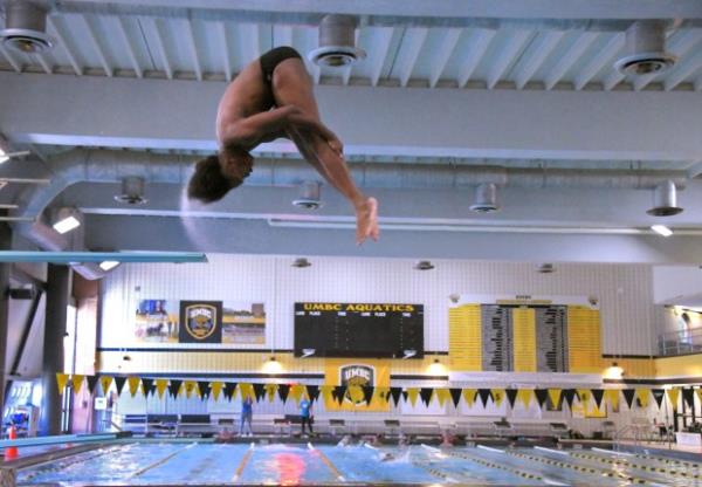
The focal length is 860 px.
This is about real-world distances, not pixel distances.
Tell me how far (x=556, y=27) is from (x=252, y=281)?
765 inches

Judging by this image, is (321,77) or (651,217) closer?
(321,77)

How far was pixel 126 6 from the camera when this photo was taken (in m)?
8.48

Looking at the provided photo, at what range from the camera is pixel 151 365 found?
2639 cm

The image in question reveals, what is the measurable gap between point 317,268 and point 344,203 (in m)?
11.4

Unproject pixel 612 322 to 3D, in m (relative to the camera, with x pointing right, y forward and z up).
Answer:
(8.47, 27.94, -2.56)

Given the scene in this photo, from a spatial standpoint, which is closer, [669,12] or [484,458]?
[669,12]

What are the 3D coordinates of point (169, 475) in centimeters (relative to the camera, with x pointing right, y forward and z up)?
(-307, 1454, -391)

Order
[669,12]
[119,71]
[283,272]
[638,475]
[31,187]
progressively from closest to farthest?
[669,12], [119,71], [31,187], [638,475], [283,272]

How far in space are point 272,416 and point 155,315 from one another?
4.75 metres

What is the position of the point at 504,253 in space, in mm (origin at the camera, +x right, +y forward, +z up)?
(3435, 19266, -222)

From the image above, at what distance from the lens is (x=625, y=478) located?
15203 millimetres

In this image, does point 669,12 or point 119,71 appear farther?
point 119,71

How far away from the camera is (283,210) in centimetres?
1577

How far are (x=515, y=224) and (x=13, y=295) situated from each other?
9.95m

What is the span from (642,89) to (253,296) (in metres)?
17.4

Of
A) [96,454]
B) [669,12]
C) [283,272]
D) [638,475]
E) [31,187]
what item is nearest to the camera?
[669,12]

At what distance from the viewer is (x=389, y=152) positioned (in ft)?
37.7

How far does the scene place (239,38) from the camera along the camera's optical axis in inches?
402

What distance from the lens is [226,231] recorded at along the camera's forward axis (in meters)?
18.5

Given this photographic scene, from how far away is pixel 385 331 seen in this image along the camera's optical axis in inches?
1059

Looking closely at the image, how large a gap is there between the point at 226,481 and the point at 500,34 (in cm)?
788

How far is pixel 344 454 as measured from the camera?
19.9 metres
